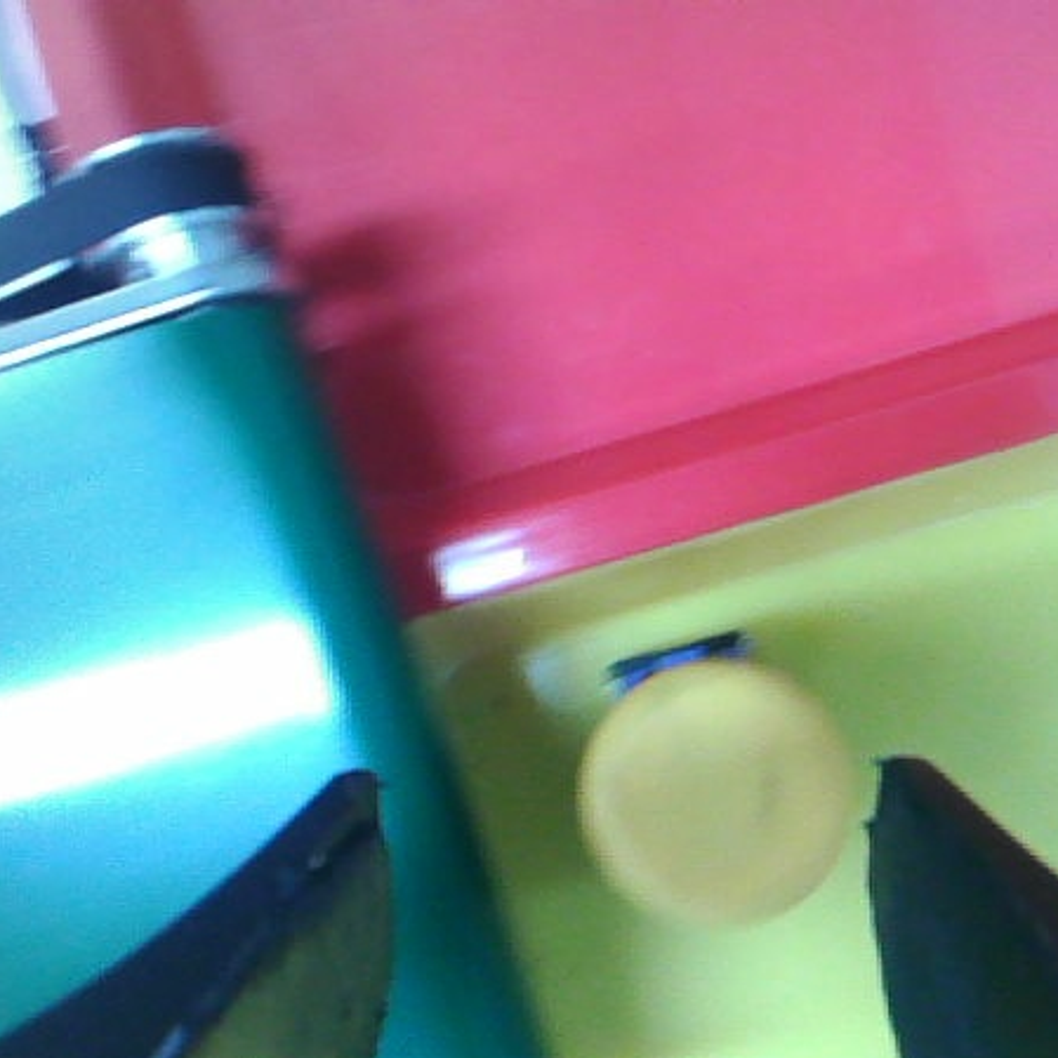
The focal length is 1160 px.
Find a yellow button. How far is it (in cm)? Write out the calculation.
Location: (719, 776)
Endpoints: (621, 889), (813, 698)
Span in the image = sqrt((813 - 621)^2 + (889 - 698)^2) = 271 px
Real span: about 3.8 cm
Depth = focal length * real span / span in the image = 1160 * 3.8 / 271 = 16.3 cm
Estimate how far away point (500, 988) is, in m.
0.175
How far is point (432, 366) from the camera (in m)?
0.239
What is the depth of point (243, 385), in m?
0.170
